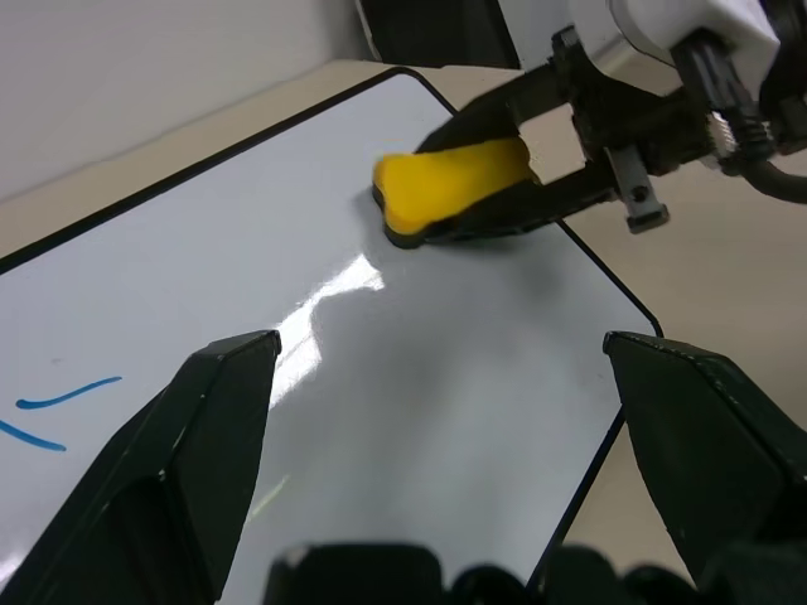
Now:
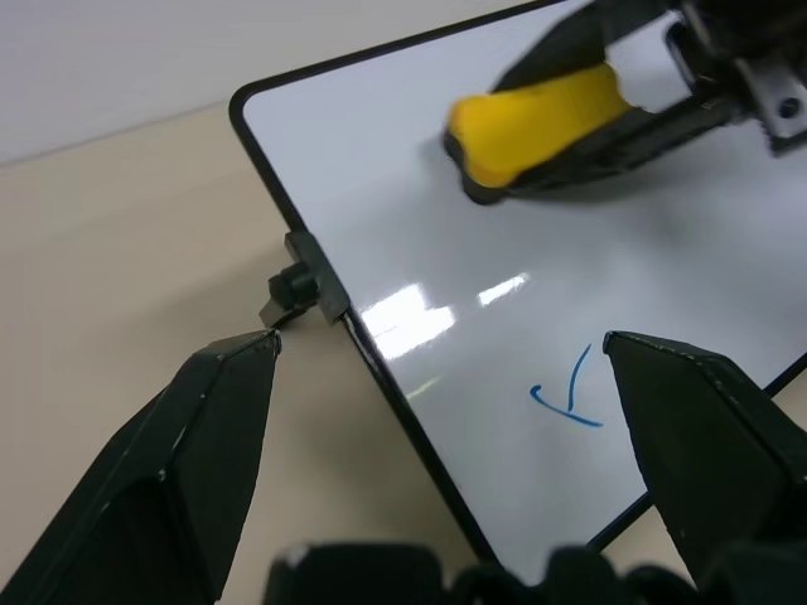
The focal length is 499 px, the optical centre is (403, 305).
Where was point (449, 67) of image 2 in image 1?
[94, 264]
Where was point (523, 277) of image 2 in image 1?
hidden
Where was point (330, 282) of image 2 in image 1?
moved
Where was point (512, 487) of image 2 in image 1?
out of view
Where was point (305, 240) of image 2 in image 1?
moved
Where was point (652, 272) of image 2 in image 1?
[386, 458]
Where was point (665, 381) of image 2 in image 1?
on the gripper
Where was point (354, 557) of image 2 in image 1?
on the gripper
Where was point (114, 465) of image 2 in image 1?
on the gripper
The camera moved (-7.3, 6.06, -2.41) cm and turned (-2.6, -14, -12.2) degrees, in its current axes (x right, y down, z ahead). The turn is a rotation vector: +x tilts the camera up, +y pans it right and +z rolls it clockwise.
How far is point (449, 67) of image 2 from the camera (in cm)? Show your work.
In image 1: (94, 264)
Lens distortion: small
Corrected for the turn = (94, 264) rotated by (2.6, 14, 12.2) degrees = (257, 201)
Disparity in x = 257 - 449 = -192 px
Pixels from centre = 257 - 403 = -146 px
Depth = (focal length × move right - pixels from centre × move ahead) / disparity = (499 × (-7.3) - (-146) × (-2.41)) / (-192) = (-3642.7 - 351.86) / (-192) = -3994.56 / (-192) = 20.8 cm
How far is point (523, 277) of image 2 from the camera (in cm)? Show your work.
In image 1: hidden, so can't triangulate
Estimated depth ≈ 18.3 cm
